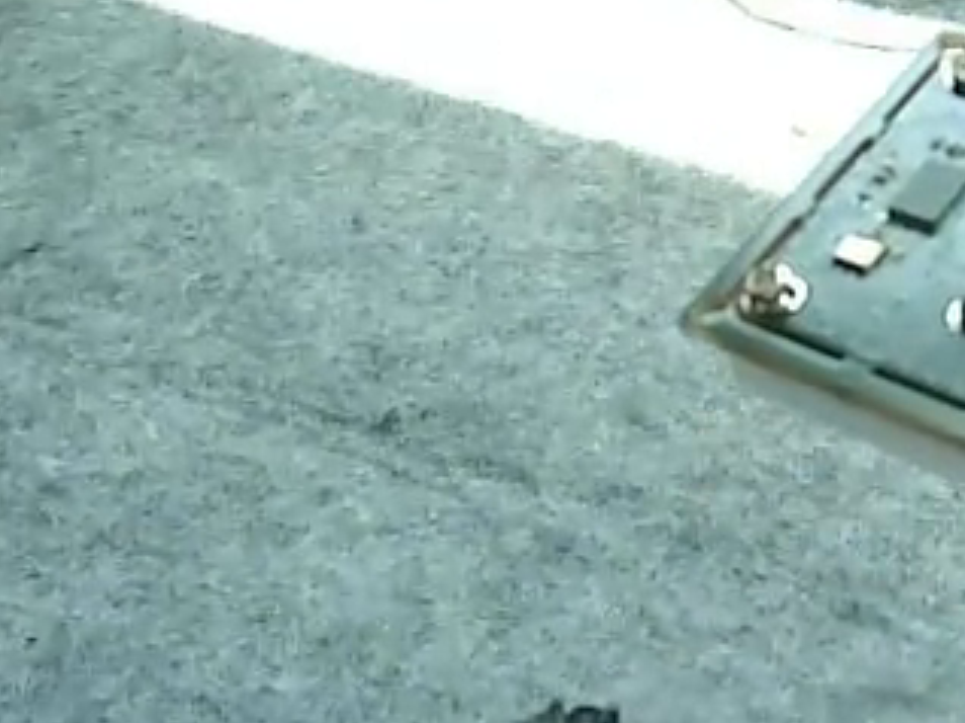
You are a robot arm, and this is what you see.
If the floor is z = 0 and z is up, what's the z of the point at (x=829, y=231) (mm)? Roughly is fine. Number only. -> 128
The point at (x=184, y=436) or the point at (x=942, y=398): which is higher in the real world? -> point at (x=942, y=398)
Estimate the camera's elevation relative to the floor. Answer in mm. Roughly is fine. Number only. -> 203
